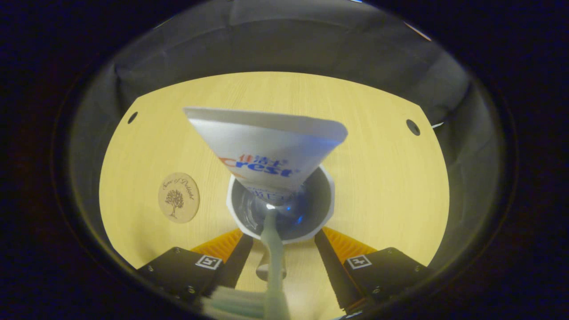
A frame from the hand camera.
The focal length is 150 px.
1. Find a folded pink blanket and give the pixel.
No folded pink blanket in view
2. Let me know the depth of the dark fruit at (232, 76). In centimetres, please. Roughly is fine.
Can't see any dark fruit
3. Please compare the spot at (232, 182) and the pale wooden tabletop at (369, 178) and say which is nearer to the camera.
The spot at (232, 182)
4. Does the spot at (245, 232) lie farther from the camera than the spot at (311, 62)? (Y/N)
N
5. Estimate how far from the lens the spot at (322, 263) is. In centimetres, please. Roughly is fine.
About 14 cm
